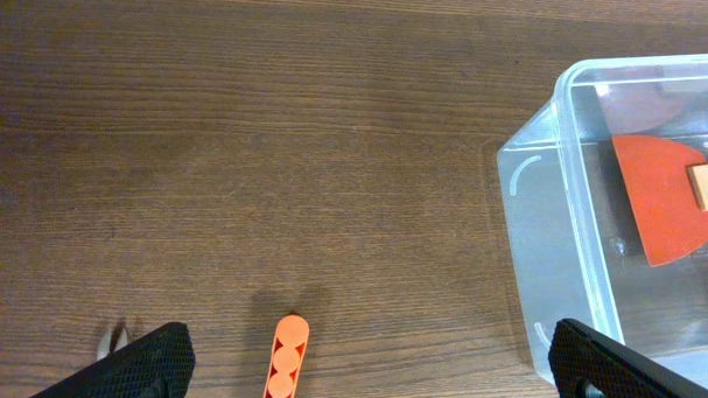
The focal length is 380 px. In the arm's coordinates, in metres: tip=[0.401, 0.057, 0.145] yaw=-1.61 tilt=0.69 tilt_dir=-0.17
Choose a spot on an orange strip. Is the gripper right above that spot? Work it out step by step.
Orange strip: pixel (292, 330)
Where the gripper would land: (348, 312)
Gap right in the picture ≈ -0.034 m
Gap up in the picture ≈ -0.008 m
Picture right, in the arm's axes = (cos(yaw), sin(yaw)) = (cos(-1.61), sin(-1.61)) = (-0.039, -0.999)
Picture up, in the arm's axes = (-sin(yaw), cos(yaw)) = (0.999, -0.039)
Move = gap right × picture right + gap up × picture up = -0.034 × (-0.039, -0.999) + (-0.008) × (0.999, -0.039) = (-0.007, 0.034) m
New position = tip + move = (0.401, 0.057) + (-0.007, 0.034) = (0.394, 0.091) m
Distance to move = √((-0.007)² + 0.034²) = 0.035 m
Lined up (within 0.02 m)? 0.035 ≥ 0.02, so no
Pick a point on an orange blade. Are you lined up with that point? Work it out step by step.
Orange blade: pixel (678, 228)
Where the gripper would land: (348, 312)
Gap right in the picture ≈ 0.242 m
Gap up in the picture ≈ 0.061 m
Picture right, in the arm's axes = (cos(yaw), sin(yaw)) = (cos(-1.61), sin(-1.61)) = (-0.039, -0.999)
Picture up, in the arm's axes = (-sin(yaw), cos(yaw)) = (0.999, -0.039)
Move = gap right × picture right + gap up × picture up = 0.242 × (-0.039, -0.999) + 0.061 × (0.999, -0.039) = (0.052, -0.244) m
New position = tip + move = (0.401, 0.057) + (0.052, -0.244) = (0.453, -0.187) m
Distance to move = √(0.052² + (-0.244)²) = 0.249 m
Lined up (within 0.02 m)? 0.249 ≥ 0.02, so no
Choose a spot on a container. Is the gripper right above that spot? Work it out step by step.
Container: pixel (670, 307)
Where the gripper would land: (348, 312)
Gap right in the picture ≈ 0.233 m
Gap up in the picture ≈ 0.003 m
Picture right, in the arm's axes = (cos(yaw), sin(yaw)) = (cos(-1.61), sin(-1.61)) = (-0.039, -0.999)
Picture up, in the arm's axes = (-sin(yaw), cos(yaw)) = (0.999, -0.039)
Move = gap right × picture right + gap up × picture up = 0.233 × (-0.039, -0.999) + 0.003 × (0.999, -0.039) = (-0.006, -0.233) m
New position = tip + move = (0.401, 0.057) + (-0.006, -0.233) = (0.395, -0.176) m
Distance to move = √((-0.006)² + (-0.233)²) = 0.233 m
Lined up (within 0.02 m)? 0.233 ≥ 0.02, so no
